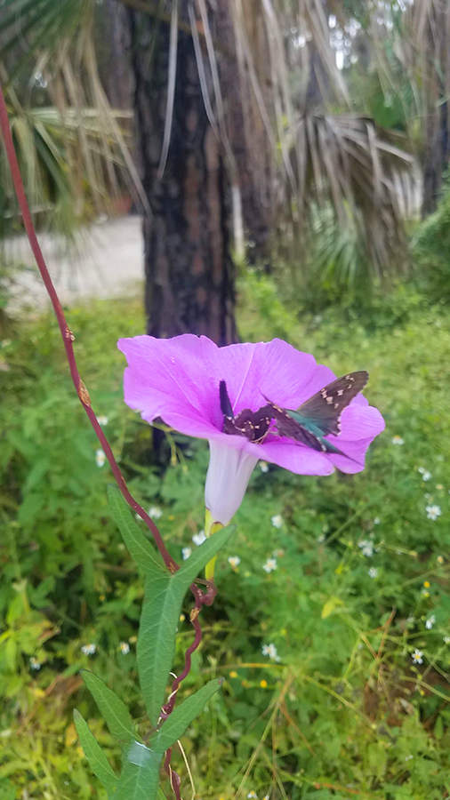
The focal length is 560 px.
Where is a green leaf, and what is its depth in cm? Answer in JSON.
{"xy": [167, 621], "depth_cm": 17.4}
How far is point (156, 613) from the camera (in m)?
0.176
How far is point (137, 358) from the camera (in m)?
0.178
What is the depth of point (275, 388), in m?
0.197
